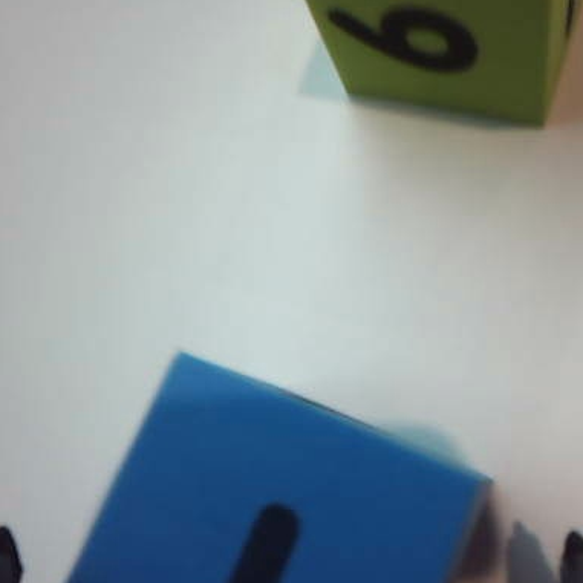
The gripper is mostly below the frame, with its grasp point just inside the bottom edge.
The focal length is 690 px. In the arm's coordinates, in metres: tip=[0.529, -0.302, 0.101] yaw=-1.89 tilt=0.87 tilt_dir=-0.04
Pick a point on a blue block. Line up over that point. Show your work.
Blue block: at (271, 531)
Spot straight below the gripper: (286, 556)
Offset right in the picture ≈ -0.002 m
Offset up in the picture ≈ 0.003 m
Picture right, in the arm's axes = (cos(yaw), sin(yaw)) = (cos(-1.89), sin(-1.89)) = (-0.314, -0.949)
Picture up, in the arm's axes = (-sin(yaw), cos(yaw)) = (0.949, -0.314)
Move = offset right × picture right + offset up × picture up = -0.002 × (-0.314, -0.949) + 0.003 × (0.949, -0.314) = (0.003, 0.001) m
Target = tip + move = (0.529, -0.302) + (0.003, 0.001) = (0.532, -0.301) m
Length of the move = √(0.003² + 0.001²) = 0.003 m
Lined up before the move (within 0.02 m)? 0.003 < 0.02, so yes
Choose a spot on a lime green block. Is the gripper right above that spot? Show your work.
Lime green block: at (438, 0)
Spot straight below the gripper: (286, 556)
Offset right in the picture ≈ 0.021 m
Offset up in the picture ≈ 0.093 m
Picture right, in the arm's axes = (cos(yaw), sin(yaw)) = (cos(-1.89), sin(-1.89)) = (-0.314, -0.949)
Picture up, in the arm's axes = (-sin(yaw), cos(yaw)) = (0.949, -0.314)
Move = offset right × picture right + offset up × picture up = 0.021 × (-0.314, -0.949) + 0.093 × (0.949, -0.314) = (0.082, -0.049) m
Target = tip + move = (0.529, -0.302) + (0.082, -0.049) = (0.611, -0.351) m
Length of the move = √(0.082² + (-0.049)²) = 0.096 m
Lined up (within 0.02 m)? 0.096 ≥ 0.02, so no
